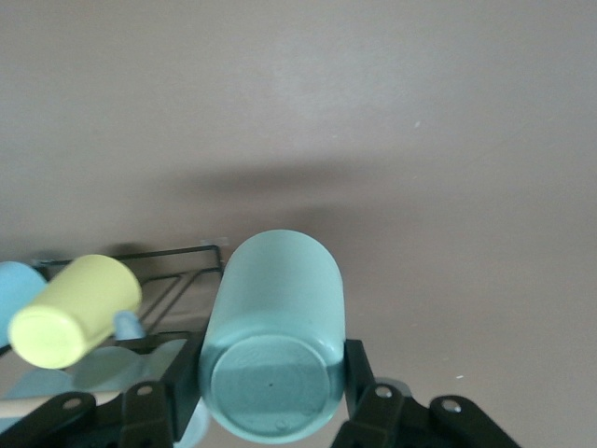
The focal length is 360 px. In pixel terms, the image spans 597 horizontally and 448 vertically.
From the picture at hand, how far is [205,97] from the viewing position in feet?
1.24

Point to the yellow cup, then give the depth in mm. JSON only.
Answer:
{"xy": [74, 312], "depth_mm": 282}

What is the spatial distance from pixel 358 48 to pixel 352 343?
317mm

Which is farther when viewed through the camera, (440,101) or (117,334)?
(440,101)

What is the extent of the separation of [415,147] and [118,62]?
0.33m

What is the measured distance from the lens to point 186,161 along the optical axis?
396 mm

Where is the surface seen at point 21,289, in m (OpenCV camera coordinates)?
(-0.251, 0.058, 0.322)

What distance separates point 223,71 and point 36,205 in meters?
0.27

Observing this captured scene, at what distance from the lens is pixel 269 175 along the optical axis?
399 mm

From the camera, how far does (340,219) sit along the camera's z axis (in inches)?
16.15

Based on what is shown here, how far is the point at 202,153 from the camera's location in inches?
15.48

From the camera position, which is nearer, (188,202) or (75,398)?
(75,398)

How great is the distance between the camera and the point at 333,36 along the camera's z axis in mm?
362

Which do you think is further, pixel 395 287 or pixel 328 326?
pixel 395 287

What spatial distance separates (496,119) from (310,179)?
0.21 meters

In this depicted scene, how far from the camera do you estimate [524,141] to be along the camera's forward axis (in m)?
0.39

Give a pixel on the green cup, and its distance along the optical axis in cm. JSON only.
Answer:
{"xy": [274, 328], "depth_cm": 13.3}

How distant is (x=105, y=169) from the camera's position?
0.40 meters

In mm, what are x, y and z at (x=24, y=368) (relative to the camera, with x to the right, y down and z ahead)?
(-349, 180, 452)
